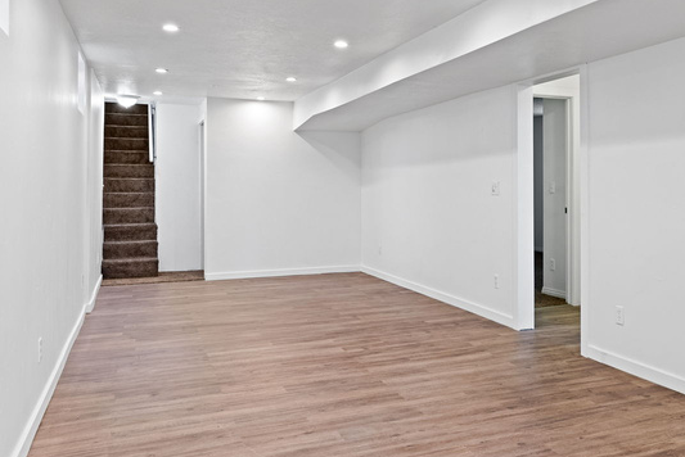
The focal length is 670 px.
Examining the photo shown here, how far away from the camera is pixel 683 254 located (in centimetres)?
384

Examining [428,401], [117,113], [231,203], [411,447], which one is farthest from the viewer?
[117,113]

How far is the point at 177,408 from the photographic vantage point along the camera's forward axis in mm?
4106

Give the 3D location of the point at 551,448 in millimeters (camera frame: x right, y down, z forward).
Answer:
(1004, 1050, 3167)

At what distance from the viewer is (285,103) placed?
966cm

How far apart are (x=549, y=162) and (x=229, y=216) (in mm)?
4468

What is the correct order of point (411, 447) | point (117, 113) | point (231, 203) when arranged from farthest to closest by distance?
1. point (117, 113)
2. point (231, 203)
3. point (411, 447)

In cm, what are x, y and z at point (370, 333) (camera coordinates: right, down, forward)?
(27, 89, 589)

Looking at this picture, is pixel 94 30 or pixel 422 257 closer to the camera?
pixel 94 30

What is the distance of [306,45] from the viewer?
5.74 meters

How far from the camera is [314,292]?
27.0ft

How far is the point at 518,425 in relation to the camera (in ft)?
11.5

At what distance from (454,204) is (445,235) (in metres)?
0.41

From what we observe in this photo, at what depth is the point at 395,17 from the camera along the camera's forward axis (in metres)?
4.69

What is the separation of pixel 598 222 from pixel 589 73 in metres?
1.09

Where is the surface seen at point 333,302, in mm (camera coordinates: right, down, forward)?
(-63, 791, 7490)

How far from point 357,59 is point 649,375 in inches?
149

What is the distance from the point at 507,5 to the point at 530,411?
237 centimetres

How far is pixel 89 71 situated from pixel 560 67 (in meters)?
4.69

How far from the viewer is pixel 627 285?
4.33 m

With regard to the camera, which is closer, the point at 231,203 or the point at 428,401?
the point at 428,401

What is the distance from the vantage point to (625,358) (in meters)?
4.38
